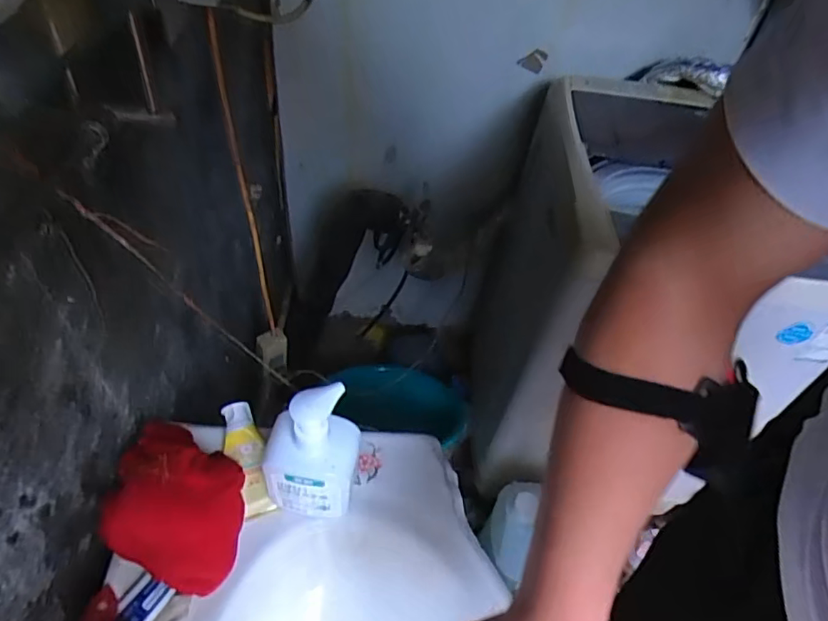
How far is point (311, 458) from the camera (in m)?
0.48
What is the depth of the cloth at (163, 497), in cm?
52.5
